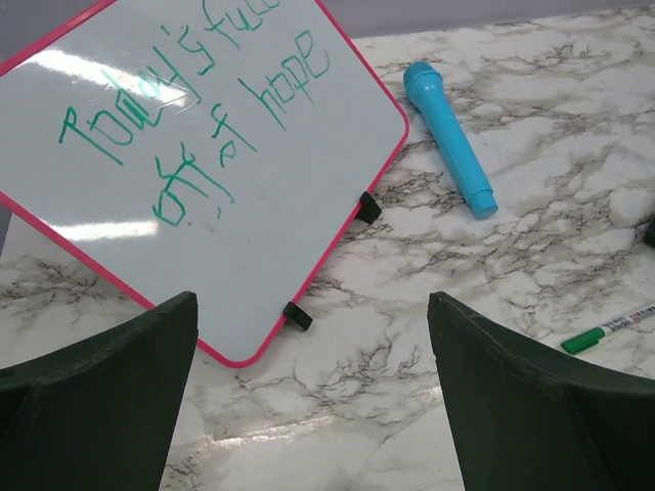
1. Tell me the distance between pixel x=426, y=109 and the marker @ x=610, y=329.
0.318 metres
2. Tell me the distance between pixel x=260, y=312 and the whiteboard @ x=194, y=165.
0.137 metres
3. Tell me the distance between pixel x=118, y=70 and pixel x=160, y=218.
0.119 metres
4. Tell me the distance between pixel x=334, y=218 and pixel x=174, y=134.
0.167 metres
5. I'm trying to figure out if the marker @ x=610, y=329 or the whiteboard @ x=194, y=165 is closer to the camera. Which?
the whiteboard
